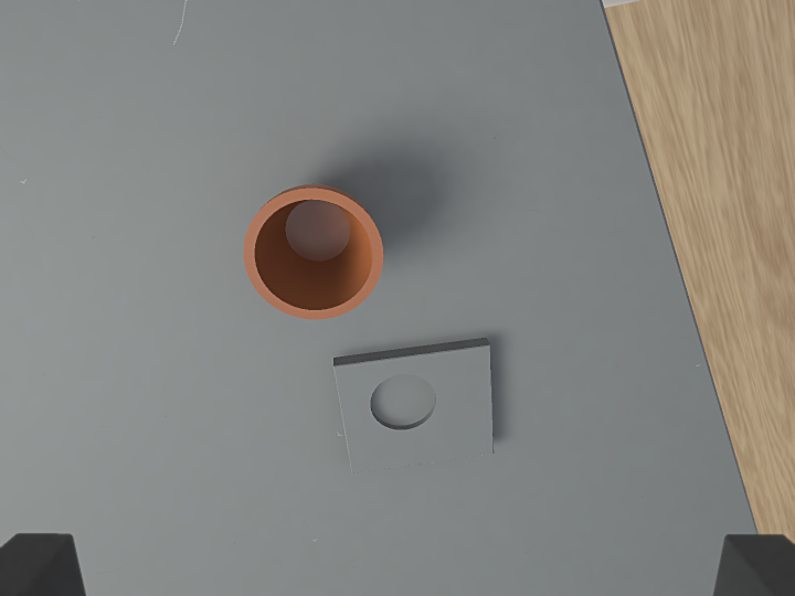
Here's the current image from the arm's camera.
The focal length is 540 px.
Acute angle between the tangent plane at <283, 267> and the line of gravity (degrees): 16 deg
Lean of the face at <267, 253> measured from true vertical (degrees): 12 deg
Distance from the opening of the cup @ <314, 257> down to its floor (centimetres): 4 cm
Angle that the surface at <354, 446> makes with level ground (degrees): 0 deg
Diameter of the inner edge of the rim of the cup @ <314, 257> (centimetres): 5 cm
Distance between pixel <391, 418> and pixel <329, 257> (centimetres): 10 cm
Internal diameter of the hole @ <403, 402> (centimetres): 3 cm
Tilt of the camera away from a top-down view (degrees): 24 deg
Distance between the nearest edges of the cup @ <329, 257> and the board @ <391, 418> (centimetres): 5 cm
